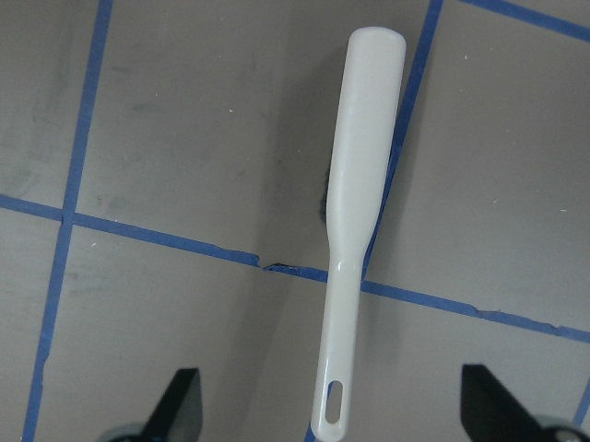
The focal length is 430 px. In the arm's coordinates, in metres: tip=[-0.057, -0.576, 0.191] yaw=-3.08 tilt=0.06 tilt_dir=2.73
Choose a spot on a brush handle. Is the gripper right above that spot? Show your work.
Brush handle: pixel (371, 78)
Where the gripper would land: (300, 263)
Error right in the image ≈ 0.045 m
Error up in the image ≈ 0.136 m
Image right, in the arm's axes = (cos(yaw), sin(yaw)) = (cos(-3.08), sin(-3.08)) = (-0.998, -0.062)
Image up, in the arm's axes = (-sin(yaw), cos(yaw)) = (0.062, -0.998)
Move = error right * image right + error up * image up = 0.045 * (-0.998, -0.062) + 0.136 * (0.062, -0.998) = (-0.036, -0.139) m
Target = tip + move = (-0.057, -0.576) + (-0.036, -0.139) = (-0.093, -0.715) m
Length of the move = sqrt((-0.036)^2 + (-0.139)^2) = 0.144 m
Lined up (within 0.02 m)? 0.144 >= 0.02, so no
